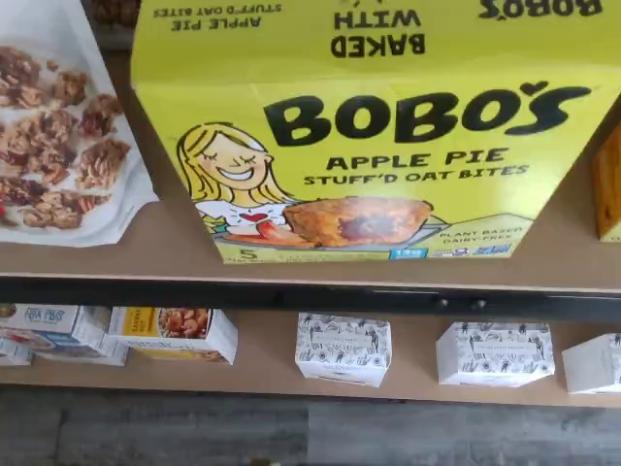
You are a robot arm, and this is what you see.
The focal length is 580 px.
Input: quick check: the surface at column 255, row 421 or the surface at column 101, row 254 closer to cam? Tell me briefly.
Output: The surface at column 101, row 254.
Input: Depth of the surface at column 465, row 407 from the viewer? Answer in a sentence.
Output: It's 98 centimeters away.
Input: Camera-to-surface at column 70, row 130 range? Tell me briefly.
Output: Maybe 26 centimeters.
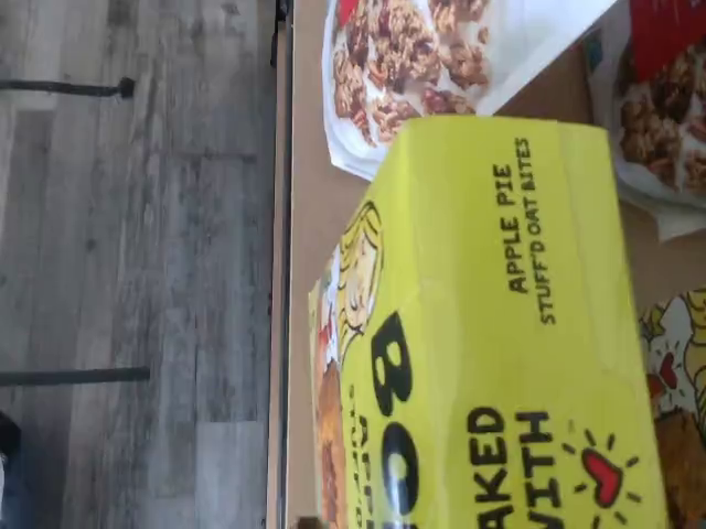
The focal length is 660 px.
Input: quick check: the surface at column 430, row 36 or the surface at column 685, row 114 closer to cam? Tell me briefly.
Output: The surface at column 430, row 36.
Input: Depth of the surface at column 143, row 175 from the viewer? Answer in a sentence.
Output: It's 105 centimeters away.
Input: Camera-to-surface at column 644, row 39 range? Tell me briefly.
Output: Maybe 29 centimeters.
